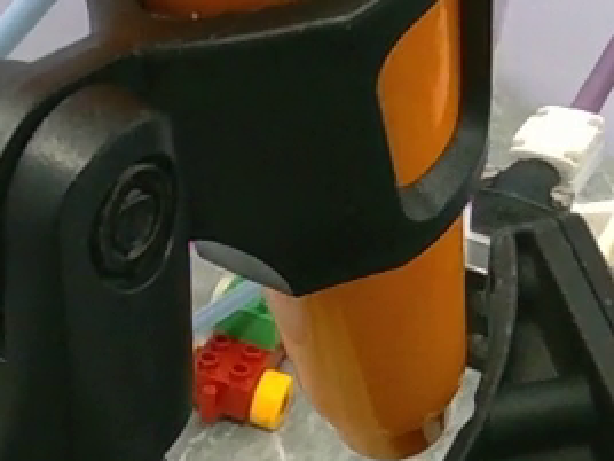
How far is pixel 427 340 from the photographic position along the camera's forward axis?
0.161 metres

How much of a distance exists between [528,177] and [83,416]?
19.4cm

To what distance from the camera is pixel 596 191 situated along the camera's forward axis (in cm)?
74.2

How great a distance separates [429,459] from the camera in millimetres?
476

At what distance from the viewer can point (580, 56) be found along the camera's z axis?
2.776 feet

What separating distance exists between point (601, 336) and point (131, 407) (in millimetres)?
117

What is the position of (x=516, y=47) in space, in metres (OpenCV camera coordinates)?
(0.171, -0.152, 0.902)

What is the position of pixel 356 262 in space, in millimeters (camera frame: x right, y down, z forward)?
(5, 4, 118)

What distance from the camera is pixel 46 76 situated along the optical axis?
82mm

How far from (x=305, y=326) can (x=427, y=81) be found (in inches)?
2.15

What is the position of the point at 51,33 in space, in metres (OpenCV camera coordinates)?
(-0.174, -0.134, 0.669)

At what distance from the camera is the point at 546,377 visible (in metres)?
0.190

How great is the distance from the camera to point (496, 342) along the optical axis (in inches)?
7.47

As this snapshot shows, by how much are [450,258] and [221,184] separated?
5.6 cm

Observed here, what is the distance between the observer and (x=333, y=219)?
4.36 inches

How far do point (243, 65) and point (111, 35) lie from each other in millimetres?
12

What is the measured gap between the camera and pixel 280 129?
9.8 cm
